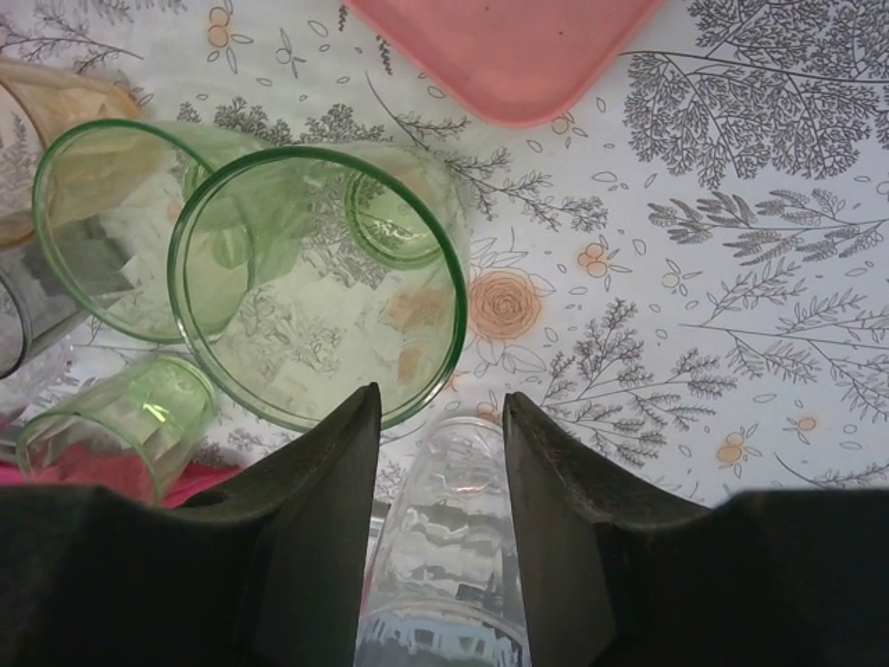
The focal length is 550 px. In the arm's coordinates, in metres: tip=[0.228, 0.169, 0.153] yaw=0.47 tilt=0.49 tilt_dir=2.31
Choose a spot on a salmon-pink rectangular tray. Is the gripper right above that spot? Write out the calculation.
Salmon-pink rectangular tray: pixel (517, 61)
Going straight down, the gripper lands at: (484, 261)
Offset right in the image: about 0.013 m
Offset up in the image: about 0.091 m
Image right, in the arm's axes = (cos(yaw), sin(yaw)) = (cos(0.47), sin(0.47)) = (0.892, 0.453)
Image up, in the arm's axes = (-sin(yaw), cos(yaw)) = (-0.453, 0.892)
Move = offset right * image right + offset up * image up = 0.013 * (0.892, 0.453) + 0.091 * (-0.453, 0.892) = (-0.030, 0.087) m
New position = tip + move = (0.228, 0.169) + (-0.030, 0.087) = (0.198, 0.256) m
Length of the move = sqrt((-0.030)^2 + 0.087^2) = 0.092 m
Lined up (within 0.02 m)? 0.092 >= 0.02, so no
